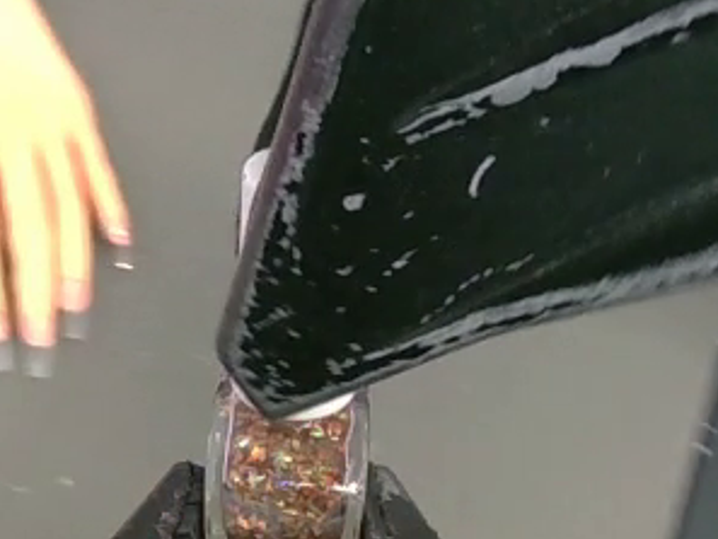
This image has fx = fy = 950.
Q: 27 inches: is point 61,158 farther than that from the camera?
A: no
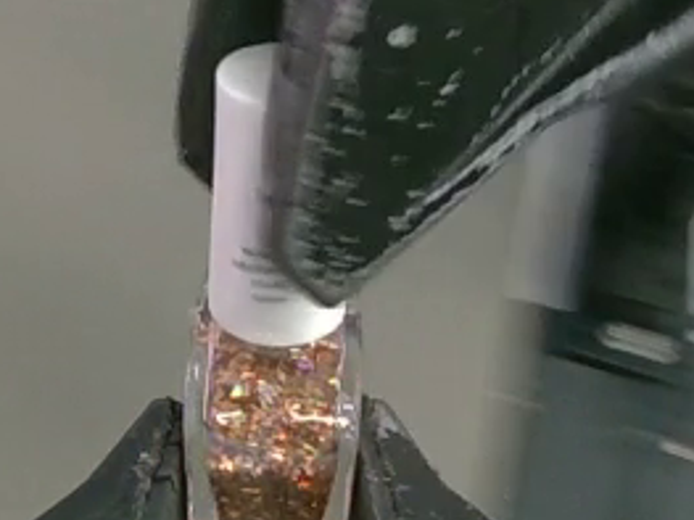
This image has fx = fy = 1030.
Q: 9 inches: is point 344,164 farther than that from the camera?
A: no
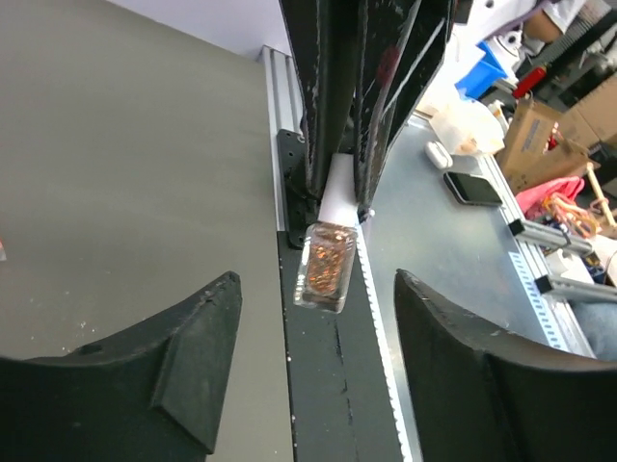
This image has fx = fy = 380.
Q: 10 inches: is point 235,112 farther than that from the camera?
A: yes
